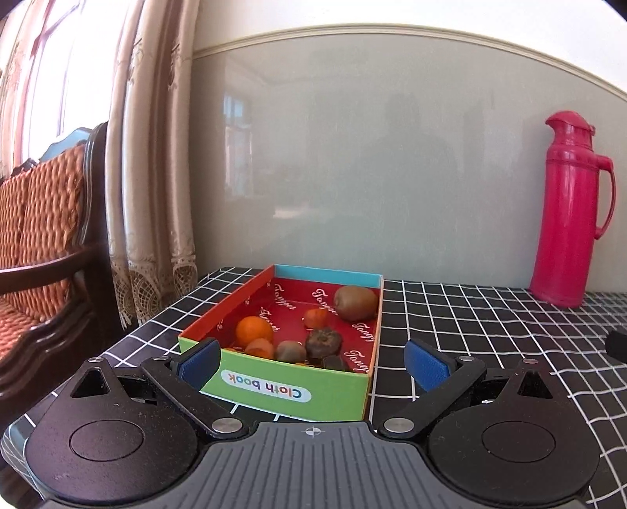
Input: Which has the larger distance to the camera, the spot at pixel x=236, y=399 or the spot at pixel x=209, y=105? Reply in plain English.
Output: Seen from the camera, of the spot at pixel x=236, y=399 and the spot at pixel x=209, y=105 the further one is the spot at pixel x=209, y=105.
Input: Between the spot at pixel x=239, y=237 and the spot at pixel x=258, y=409, what's the distance? Roughly is fine. Reply in plain English.
Output: The straight-line distance between the spot at pixel x=239, y=237 and the spot at pixel x=258, y=409 is 495 millimetres.
Input: dist the spot at pixel x=231, y=103 to the spot at pixel x=285, y=74? Roughly is fine. Reply in plain English.
Output: The straight-line distance between the spot at pixel x=231, y=103 and the spot at pixel x=285, y=74 is 143 millimetres.
Input: What is the distance between the camera and the spot at pixel x=308, y=278? Roughly is fine. Reply in plain English.
Output: The camera depth at the spot at pixel x=308, y=278 is 443 millimetres.
Input: the depth at the spot at pixel x=239, y=237? Roughly is fine. Reply in plain English.
Output: The z-distance from the camera to the spot at pixel x=239, y=237 is 669 millimetres.
Input: So how far is the spot at pixel x=209, y=105 from the spot at pixel x=308, y=278? Roughly is fine. Reply in plain English.
Output: The spot at pixel x=209, y=105 and the spot at pixel x=308, y=278 are 498 millimetres apart.
Input: Which is nearer to the camera, would you say: the spot at pixel x=285, y=74 or the spot at pixel x=258, y=409? Reply in plain English.
Output: Of the spot at pixel x=285, y=74 and the spot at pixel x=258, y=409, the one in front from the camera's view is the spot at pixel x=258, y=409.
